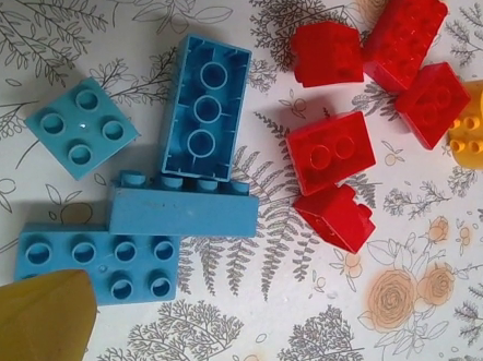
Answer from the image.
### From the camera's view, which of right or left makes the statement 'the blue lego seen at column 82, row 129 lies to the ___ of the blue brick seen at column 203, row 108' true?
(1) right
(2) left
(2) left

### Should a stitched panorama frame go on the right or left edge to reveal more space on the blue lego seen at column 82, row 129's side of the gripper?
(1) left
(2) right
(1) left

